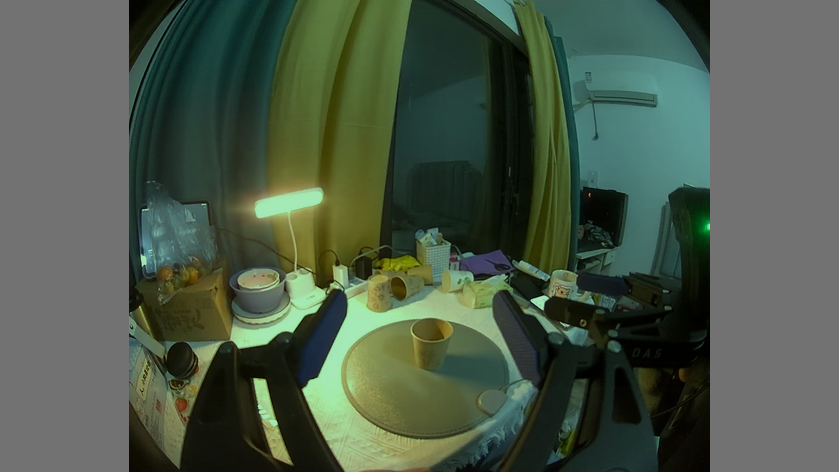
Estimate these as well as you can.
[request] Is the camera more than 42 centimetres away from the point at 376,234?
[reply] Yes
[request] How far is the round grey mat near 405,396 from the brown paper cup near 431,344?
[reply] ~10.4 centimetres
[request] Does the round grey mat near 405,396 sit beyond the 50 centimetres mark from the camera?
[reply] No
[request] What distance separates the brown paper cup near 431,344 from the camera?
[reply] ~33.1 centimetres
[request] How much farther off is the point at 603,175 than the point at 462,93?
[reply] ~55.8 centimetres
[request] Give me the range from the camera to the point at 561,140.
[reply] ~111.4 centimetres
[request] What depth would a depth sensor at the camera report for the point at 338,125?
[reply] ~53.5 centimetres
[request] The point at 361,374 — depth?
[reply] ~33.5 centimetres
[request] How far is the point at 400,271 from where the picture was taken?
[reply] ~69.7 centimetres
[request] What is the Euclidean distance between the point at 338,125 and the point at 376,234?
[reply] ~37.3 centimetres
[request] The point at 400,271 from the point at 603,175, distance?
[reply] ~241.3 centimetres
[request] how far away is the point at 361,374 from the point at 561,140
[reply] ~155.1 centimetres
